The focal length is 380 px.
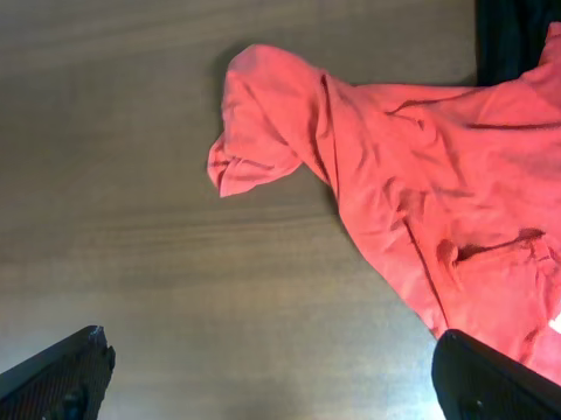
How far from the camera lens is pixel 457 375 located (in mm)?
85

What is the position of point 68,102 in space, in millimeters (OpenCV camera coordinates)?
(-303, -155, 531)

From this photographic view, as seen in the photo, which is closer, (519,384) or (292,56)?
(519,384)

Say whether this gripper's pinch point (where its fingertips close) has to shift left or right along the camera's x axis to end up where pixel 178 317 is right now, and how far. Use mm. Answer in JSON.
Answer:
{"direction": "left", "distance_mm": 127}

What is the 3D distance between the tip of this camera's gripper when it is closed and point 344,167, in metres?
0.36

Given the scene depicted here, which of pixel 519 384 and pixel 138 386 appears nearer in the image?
pixel 519 384

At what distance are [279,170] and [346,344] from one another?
22.5 centimetres

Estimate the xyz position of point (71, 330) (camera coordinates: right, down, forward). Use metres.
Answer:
(-0.274, 0.159, 0.489)

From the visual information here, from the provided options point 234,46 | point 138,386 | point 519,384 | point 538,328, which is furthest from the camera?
point 234,46

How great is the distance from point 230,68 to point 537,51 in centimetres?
36.1

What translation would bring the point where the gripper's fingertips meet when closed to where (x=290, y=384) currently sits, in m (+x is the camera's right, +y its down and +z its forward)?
(0.014, 0.175, 0.360)

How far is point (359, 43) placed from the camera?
50.1 centimetres

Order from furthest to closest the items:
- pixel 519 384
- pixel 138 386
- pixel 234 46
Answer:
pixel 234 46
pixel 138 386
pixel 519 384

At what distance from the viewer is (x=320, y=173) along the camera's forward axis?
462 millimetres

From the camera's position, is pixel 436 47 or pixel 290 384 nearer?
pixel 290 384

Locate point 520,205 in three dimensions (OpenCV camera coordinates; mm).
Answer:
(272, -5, 433)

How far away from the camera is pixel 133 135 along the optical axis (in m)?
0.52

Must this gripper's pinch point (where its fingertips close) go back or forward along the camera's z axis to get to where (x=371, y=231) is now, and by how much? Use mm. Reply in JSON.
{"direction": "forward", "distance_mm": 348}

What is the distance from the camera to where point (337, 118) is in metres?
0.43

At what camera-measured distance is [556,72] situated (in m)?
0.44

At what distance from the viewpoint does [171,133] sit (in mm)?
510

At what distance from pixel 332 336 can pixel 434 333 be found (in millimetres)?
117

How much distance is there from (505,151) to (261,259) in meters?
0.31

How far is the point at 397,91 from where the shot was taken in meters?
0.47

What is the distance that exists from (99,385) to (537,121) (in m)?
0.51

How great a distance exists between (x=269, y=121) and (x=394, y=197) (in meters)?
0.17

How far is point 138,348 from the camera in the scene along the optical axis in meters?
0.48
